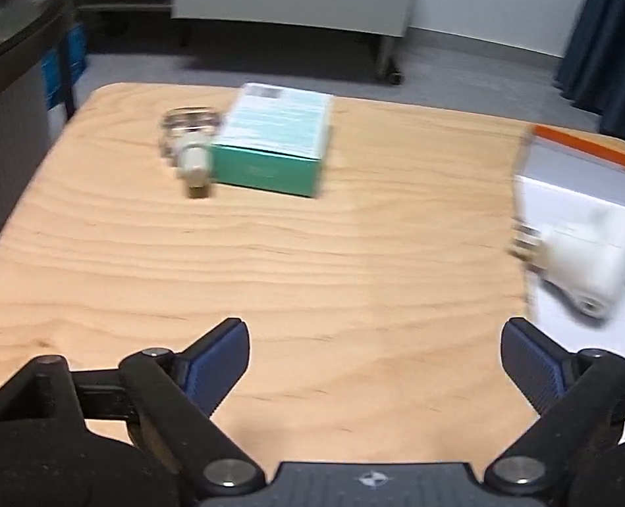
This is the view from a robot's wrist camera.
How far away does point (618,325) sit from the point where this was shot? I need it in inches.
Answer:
Its depth is about 10.9 inches.
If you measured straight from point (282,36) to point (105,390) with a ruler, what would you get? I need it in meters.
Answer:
About 1.593 meters.
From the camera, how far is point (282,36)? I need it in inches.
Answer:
Roughly 59.4 inches.
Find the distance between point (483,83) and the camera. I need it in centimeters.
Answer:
That's 151.0 centimeters.
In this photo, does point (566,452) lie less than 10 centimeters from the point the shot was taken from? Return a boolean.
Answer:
true
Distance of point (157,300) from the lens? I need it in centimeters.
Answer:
I'd estimate 25.8 centimeters.
